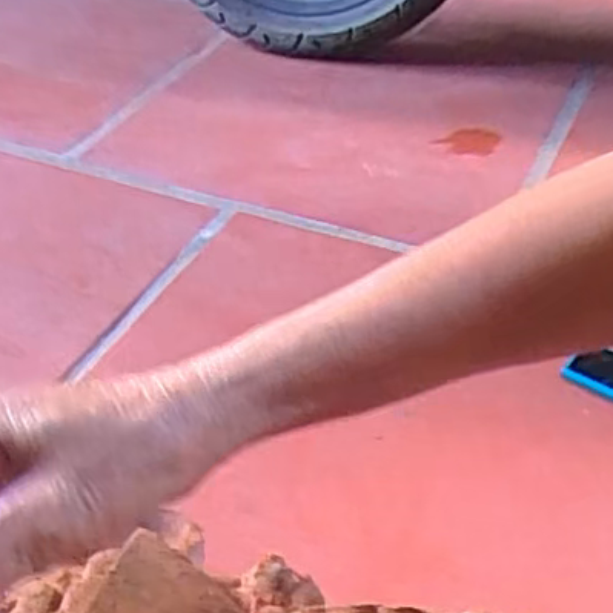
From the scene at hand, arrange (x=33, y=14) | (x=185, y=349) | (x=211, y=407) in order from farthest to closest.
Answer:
(x=33, y=14) → (x=185, y=349) → (x=211, y=407)

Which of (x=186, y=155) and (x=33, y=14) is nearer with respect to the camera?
(x=186, y=155)

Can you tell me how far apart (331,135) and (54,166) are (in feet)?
1.106

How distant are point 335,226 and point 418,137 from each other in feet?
0.609

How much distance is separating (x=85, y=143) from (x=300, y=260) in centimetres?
37.6

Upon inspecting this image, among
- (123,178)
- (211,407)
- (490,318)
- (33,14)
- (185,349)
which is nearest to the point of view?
(211,407)

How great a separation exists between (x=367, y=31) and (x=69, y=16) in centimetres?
52.5

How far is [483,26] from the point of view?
4.466ft

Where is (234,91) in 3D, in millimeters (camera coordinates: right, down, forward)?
(-98, -290, 1237)

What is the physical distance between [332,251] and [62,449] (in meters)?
0.701

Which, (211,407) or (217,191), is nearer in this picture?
(211,407)

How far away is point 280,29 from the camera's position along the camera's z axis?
1.295 meters

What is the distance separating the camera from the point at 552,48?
1494 mm

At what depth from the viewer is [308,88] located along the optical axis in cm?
122.5

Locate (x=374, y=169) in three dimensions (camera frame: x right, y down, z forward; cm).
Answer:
(7.6, -15.4, 104.6)

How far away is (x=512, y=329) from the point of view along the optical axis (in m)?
0.337

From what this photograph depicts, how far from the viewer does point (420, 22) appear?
1.287 metres

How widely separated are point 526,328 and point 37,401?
0.176 m

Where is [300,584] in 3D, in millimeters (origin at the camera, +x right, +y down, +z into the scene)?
(-3, 134, 431)

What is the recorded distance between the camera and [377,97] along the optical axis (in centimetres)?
120.4

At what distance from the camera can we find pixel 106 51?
4.547 feet

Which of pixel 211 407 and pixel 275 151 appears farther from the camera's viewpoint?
pixel 275 151

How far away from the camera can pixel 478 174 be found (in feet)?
3.435
